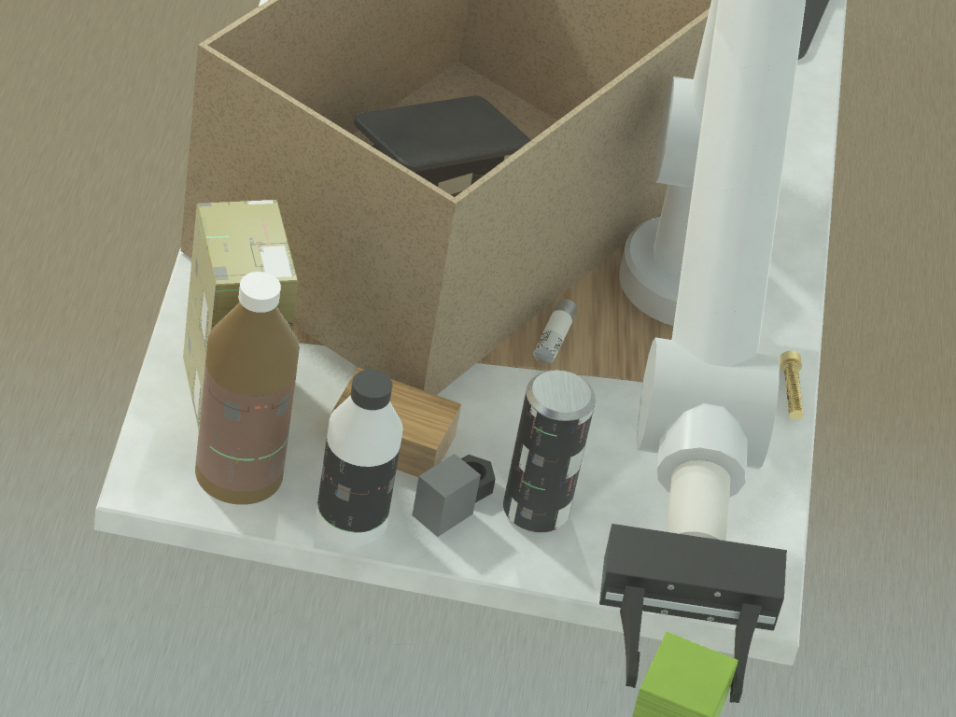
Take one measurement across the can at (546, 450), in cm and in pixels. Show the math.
Physical span ≈ 5.3 cm
Edge pixels: (514, 444), (582, 458)
Span in the image = √((582 − 514)² + (458 − 444)²) = 69 px
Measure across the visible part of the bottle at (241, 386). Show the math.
Physical span ≈ 6.8 cm
Edge pixels: (203, 382), (293, 393)
Span in the image = √((293 − 203)² + (393 − 382)²) = 91 px
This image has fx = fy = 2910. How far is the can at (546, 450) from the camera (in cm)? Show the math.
Depth = focal length × physical span ÷ span in the image = 2910 × 5.3 ÷ 69 = 223.5 cm
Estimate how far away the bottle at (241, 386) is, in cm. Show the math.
Depth = focal length × physical span ÷ span in the image = 2910 × 6.8 ÷ 91 = 217.5 cm
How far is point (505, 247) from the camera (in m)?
2.32
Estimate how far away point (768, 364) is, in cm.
220.4
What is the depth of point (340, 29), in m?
2.46
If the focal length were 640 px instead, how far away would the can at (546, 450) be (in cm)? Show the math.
Depth = focal length × physical span ÷ span in the image = 640 × 5.3 ÷ 69 = 49.2 cm
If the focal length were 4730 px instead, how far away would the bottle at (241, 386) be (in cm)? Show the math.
Depth = focal length × physical span ÷ span in the image = 4730 × 6.8 ÷ 91 = 353.5 cm
